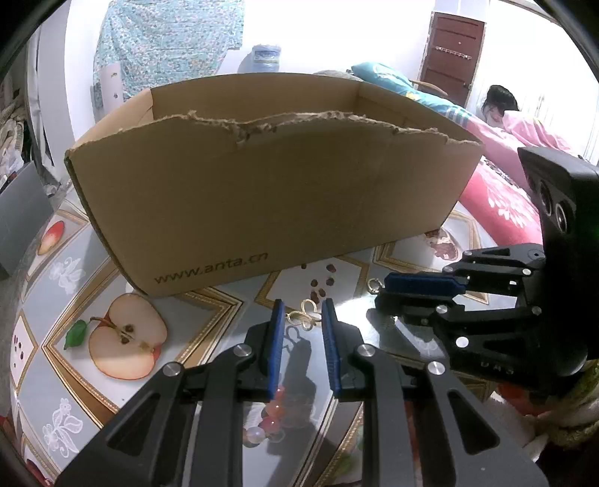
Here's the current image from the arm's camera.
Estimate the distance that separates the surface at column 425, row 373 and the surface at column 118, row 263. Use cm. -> Around 14.9 cm
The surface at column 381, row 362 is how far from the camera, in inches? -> Around 2.6 in
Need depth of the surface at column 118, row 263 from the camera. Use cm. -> Around 9.7 cm
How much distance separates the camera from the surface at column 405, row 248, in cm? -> Around 19.2 cm
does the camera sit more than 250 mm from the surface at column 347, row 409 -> No
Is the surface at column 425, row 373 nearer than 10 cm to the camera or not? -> Yes
